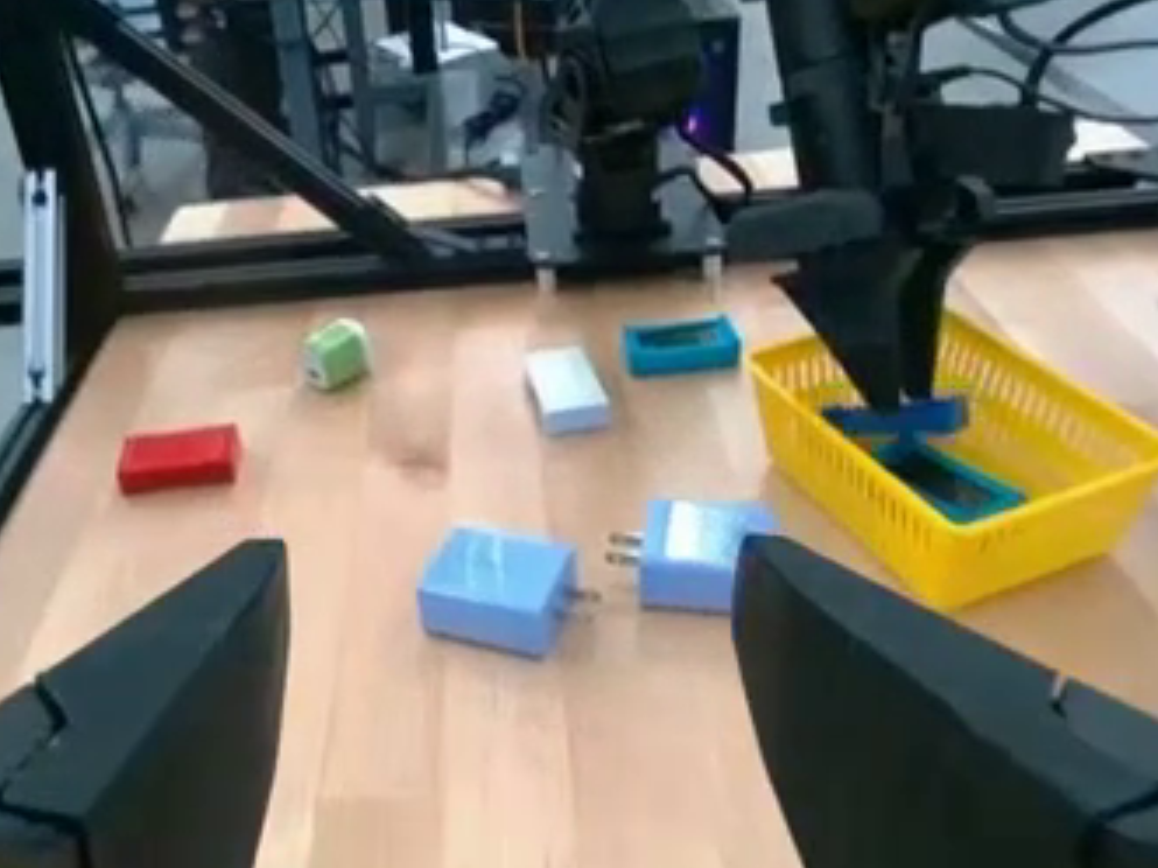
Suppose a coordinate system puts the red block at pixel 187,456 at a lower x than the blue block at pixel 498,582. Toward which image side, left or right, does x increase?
right
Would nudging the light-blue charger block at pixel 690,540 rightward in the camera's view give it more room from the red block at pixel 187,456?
yes
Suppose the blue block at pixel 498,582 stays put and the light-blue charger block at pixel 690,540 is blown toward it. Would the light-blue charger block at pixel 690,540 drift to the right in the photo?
no
